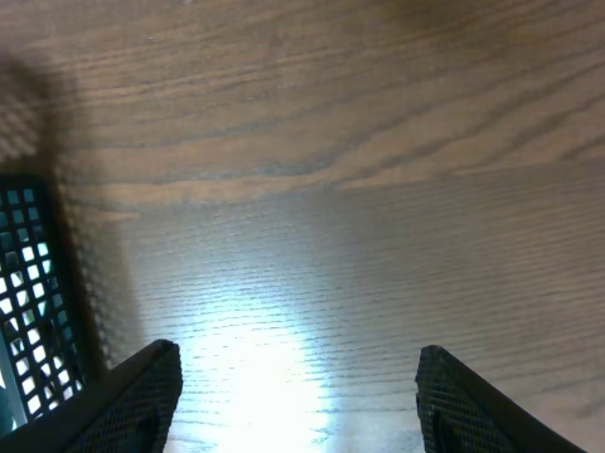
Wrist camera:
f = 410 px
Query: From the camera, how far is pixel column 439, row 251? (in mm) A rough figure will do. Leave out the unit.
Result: 275
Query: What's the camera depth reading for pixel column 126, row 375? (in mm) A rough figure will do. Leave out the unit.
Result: 71
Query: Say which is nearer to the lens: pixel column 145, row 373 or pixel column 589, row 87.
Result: pixel column 145, row 373
